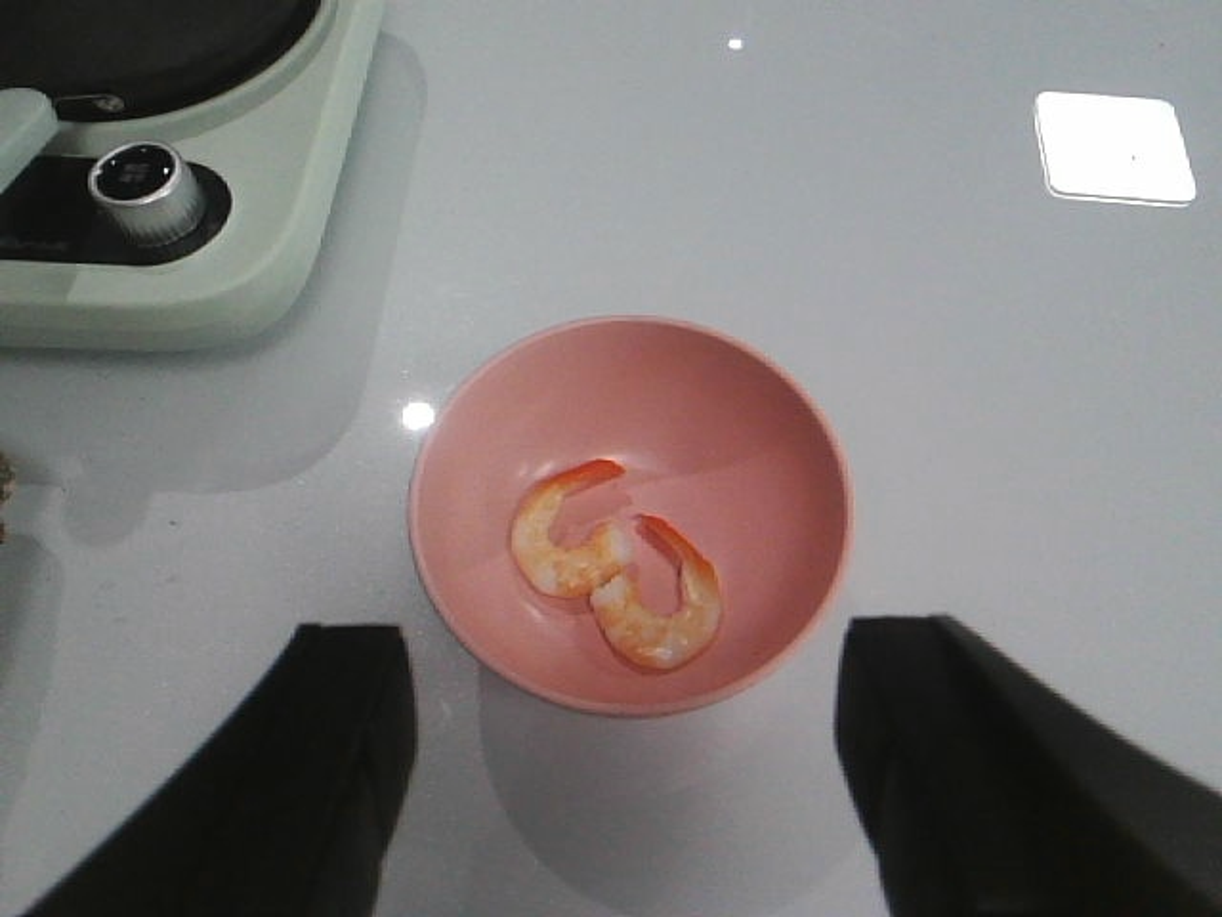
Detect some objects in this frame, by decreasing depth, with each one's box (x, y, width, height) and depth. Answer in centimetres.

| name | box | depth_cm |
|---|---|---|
| pink plate | [409, 317, 443, 397] | 33.8 |
| shrimp | [510, 458, 122, 140] | 32.5 |
| shrimp | [590, 514, 132, 157] | 31.0 |

